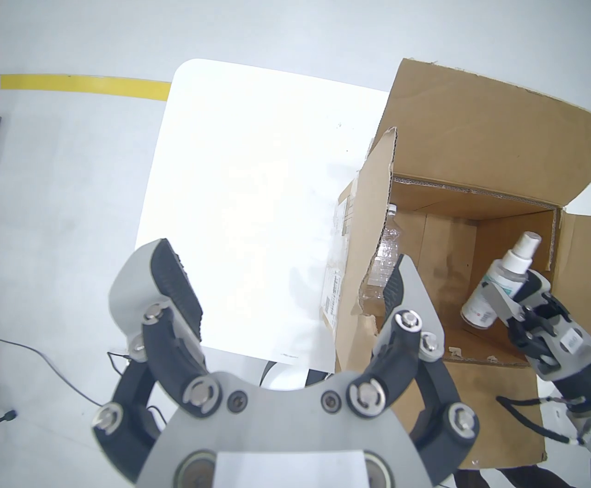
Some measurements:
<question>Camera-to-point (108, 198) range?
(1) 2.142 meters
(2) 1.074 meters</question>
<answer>(2)</answer>
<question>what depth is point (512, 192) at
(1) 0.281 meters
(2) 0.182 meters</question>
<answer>(1)</answer>
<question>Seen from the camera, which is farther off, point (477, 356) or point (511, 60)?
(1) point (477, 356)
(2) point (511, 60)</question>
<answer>(2)</answer>
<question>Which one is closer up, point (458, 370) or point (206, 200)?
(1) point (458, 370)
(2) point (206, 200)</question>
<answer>(1)</answer>
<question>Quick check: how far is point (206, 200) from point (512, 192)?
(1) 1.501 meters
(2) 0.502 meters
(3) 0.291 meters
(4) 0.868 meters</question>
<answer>(2)</answer>
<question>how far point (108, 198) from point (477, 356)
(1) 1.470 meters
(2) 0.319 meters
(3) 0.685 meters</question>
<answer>(1)</answer>
